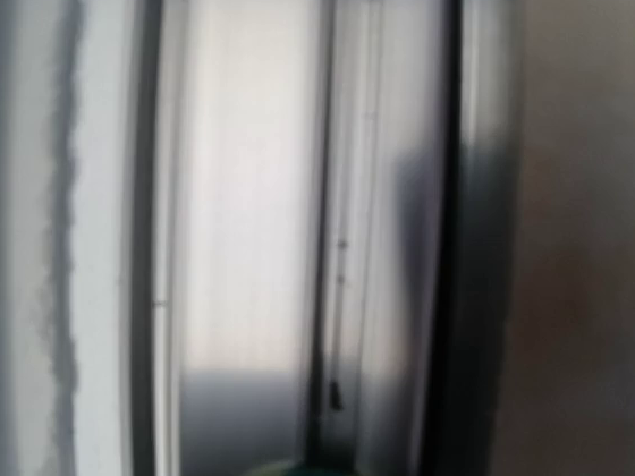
[request] Does point (x=533, y=205) sit beyond the 2 inches mark from the camera? (Y/N)
[reply] Y
[request] Estimate the camera's range to point (x=423, y=198).
[reply] about 3.4 inches
[request] From the camera, how far is point (x=449, y=124)?
[reply] about 3.3 inches
[request] Depth to point (x=287, y=201), please.
[reply] about 3.4 inches
[request] What's the z-distance of point (x=138, y=1) from the camera?
[reply] about 3.3 inches
[request] Calculate the distance from point (x=531, y=111) to point (x=449, y=124).
[reply] about 0.5 inches
[request] Are the camera and point (x=531, y=111) separated by more than 4.2 inches? (Y/N)
[reply] N
